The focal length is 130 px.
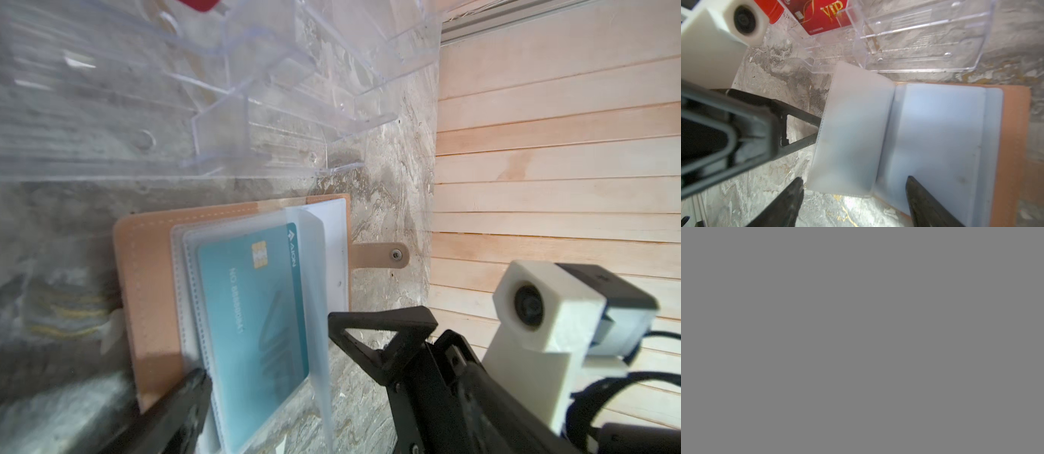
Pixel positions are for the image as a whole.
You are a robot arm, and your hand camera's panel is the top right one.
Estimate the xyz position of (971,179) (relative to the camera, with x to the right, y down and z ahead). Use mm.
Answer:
(81, 44, 88)

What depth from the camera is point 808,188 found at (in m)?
0.084

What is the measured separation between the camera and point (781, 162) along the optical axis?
202 mm

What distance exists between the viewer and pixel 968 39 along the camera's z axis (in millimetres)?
105

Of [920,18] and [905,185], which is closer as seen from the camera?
[905,185]

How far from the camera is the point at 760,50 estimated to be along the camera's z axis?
357 millimetres

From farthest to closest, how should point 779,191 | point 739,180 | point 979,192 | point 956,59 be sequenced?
point 739,180, point 779,191, point 956,59, point 979,192

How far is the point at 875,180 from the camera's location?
0.374ft

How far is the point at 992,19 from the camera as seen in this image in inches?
3.93

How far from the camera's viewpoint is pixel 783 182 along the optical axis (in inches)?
7.53

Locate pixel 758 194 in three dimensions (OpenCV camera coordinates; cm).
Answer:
(-16.5, 13.2, 21.7)

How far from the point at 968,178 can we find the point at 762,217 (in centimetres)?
12.7

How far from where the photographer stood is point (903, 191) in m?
0.104

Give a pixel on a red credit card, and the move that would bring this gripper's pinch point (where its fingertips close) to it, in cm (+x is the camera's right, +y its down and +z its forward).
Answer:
[822, 15], offset (-4.0, -15.8, 5.6)

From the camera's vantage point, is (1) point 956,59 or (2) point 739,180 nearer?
(1) point 956,59

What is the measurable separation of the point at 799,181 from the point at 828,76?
137 mm

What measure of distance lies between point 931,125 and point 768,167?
254 millimetres

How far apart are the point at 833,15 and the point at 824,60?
0.065 m
